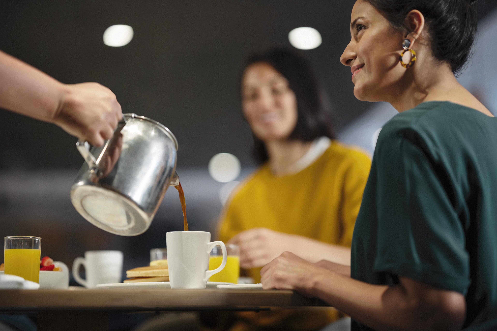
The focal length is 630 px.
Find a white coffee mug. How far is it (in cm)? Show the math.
Pixel: (191, 258)
Endpoints: (188, 288), (193, 231)
Size in the image = sqrt((193 - 188)^2 + (288 - 231)^2) = 57 px
Real size ≈ 10.4 cm
Depth = focal length * real size / size in the image = 630 * 10.4 / 57 = 114.9 cm
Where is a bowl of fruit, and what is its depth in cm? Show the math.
Pixel: (53, 274)
Endpoints: (40, 260), (66, 288)
Size in the image = sqrt((66 - 40)^2 + (288 - 260)^2) = 38 px
Real size ≈ 7.6 cm
Depth = focal length * real size / size in the image = 630 * 7.6 / 38 = 126.0 cm
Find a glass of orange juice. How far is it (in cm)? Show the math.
Pixel: (23, 257)
Endpoints: (17, 236), (29, 280)
Size in the image = sqrt((29 - 17)^2 + (280 - 236)^2) = 46 px
Real size ≈ 8.4 cm
Depth = focal length * real size / size in the image = 630 * 8.4 / 46 = 115.0 cm
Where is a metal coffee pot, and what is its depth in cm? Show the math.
Pixel: (126, 176)
Endpoints: (95, 225), (159, 123)
Size in the image = sqrt((159 - 95)^2 + (225 - 123)^2) = 120 px
Real size ≈ 19.9 cm
Depth = focal length * real size / size in the image = 630 * 19.9 / 120 = 104.5 cm
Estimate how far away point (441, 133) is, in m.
0.982
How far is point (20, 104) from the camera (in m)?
0.988
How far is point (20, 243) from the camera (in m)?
1.168
